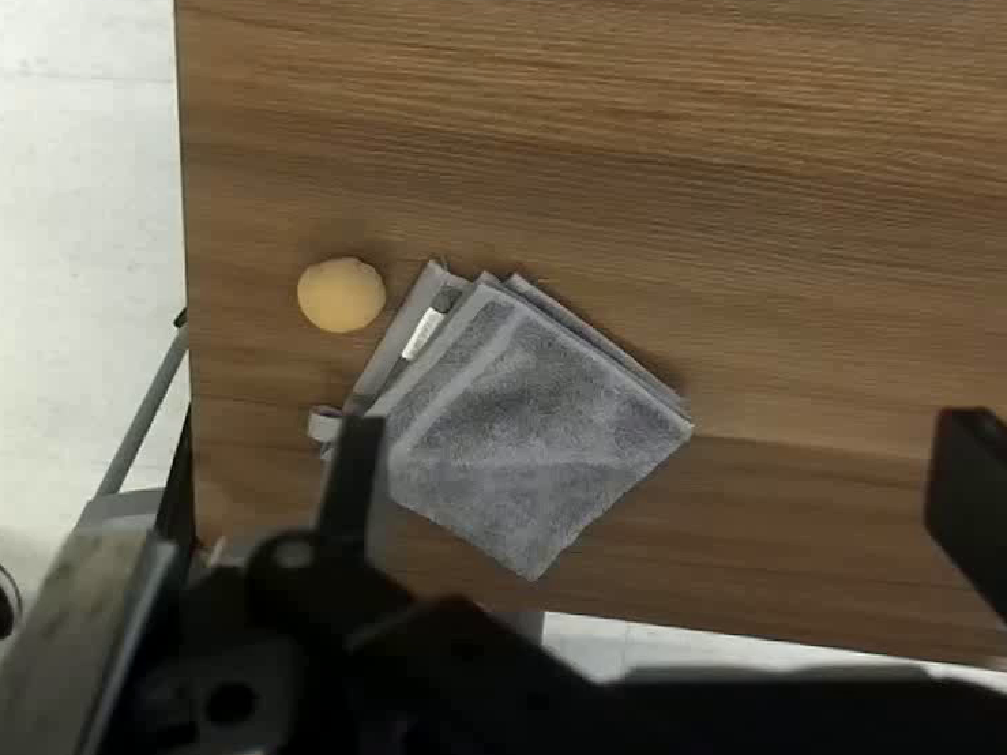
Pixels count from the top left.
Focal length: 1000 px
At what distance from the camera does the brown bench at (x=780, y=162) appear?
55.8 centimeters
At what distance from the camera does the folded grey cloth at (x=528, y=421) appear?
64.7 centimeters
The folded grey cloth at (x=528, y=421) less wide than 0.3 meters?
yes
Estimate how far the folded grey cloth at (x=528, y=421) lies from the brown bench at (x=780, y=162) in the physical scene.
22.3 centimeters
